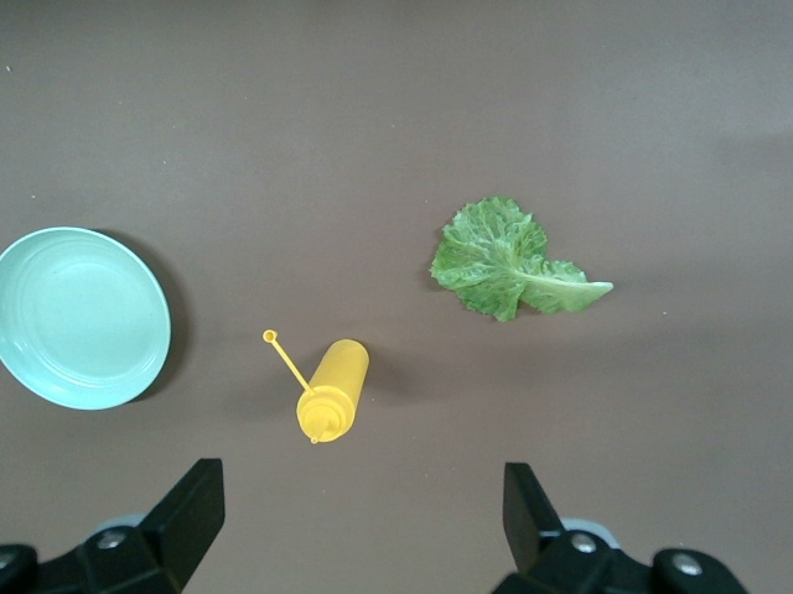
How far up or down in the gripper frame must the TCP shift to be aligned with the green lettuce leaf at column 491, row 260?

2.4 inches up

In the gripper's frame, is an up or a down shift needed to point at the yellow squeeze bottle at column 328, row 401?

down

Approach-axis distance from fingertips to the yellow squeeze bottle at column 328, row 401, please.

8.3 inches

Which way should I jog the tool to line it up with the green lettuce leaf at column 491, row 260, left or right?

right

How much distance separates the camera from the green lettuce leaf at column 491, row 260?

19.0 inches

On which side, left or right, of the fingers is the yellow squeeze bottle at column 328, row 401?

left

